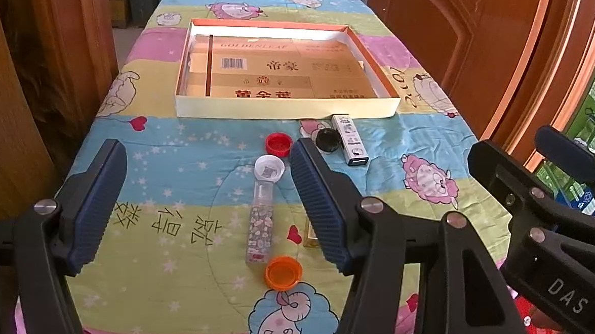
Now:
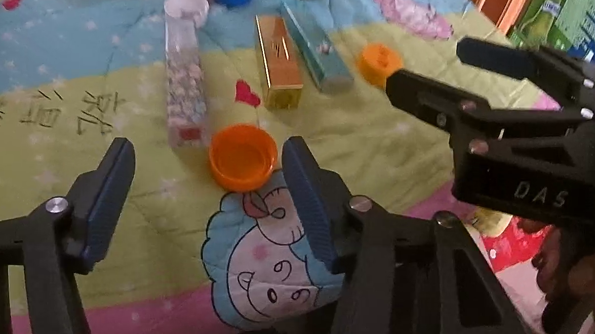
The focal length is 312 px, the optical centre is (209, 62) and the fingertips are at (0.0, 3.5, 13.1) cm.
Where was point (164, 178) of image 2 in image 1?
[238, 276]
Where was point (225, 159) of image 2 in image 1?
[273, 273]
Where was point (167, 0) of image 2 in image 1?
[257, 160]
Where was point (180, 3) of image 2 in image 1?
[265, 163]
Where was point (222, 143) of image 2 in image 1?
[274, 265]
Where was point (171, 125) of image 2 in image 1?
[249, 252]
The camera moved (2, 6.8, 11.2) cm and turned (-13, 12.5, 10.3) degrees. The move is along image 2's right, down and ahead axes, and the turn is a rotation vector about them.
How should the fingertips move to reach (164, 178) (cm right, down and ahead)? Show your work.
In image 1: (238, 276)
Lens distortion: too large to triangulate
Depth by eye: about 13.2 cm
Right of the camera: about -2.0 cm
Down from the camera: about 5.2 cm
Offset = (right, down, depth) - fingertips = (-2.0, 5.2, 13.2) - (0.0, 3.5, 13.1) = (-2.0, 1.7, 0.1) cm
Between the fingers? maybe
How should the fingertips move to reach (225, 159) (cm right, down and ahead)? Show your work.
In image 1: (273, 273)
Lens distortion: too large to triangulate
Depth by eye: about 13.3 cm
Right of the camera: about 0.7 cm
Down from the camera: about 4.3 cm
Offset = (right, down, depth) - fingertips = (0.7, 4.3, 13.3) - (0.0, 3.5, 13.1) = (0.7, 0.8, 0.2) cm
Between the fingers? yes
